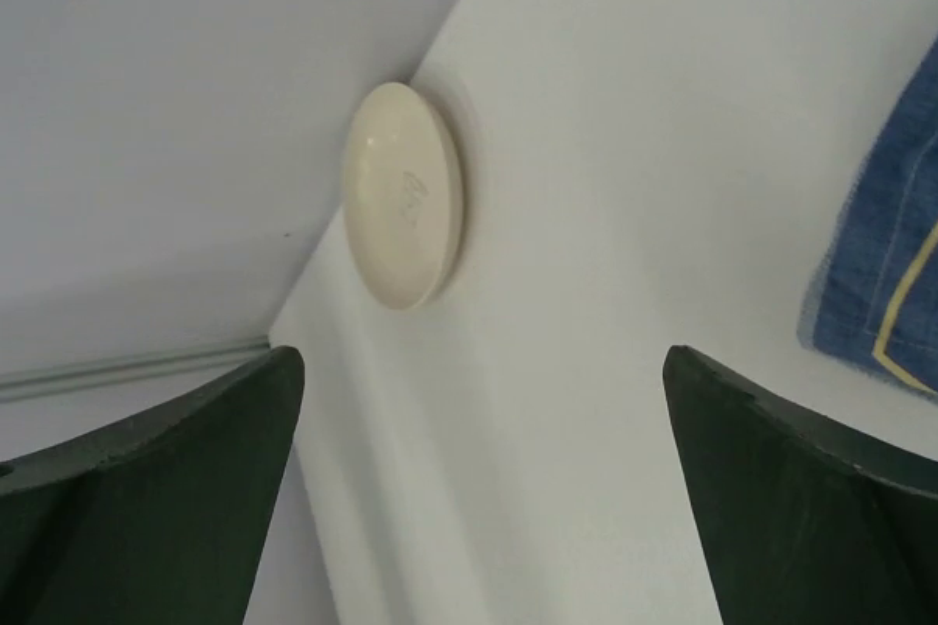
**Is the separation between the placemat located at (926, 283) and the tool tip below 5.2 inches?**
nope

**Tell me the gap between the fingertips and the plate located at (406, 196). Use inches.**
roughly 17.1 inches

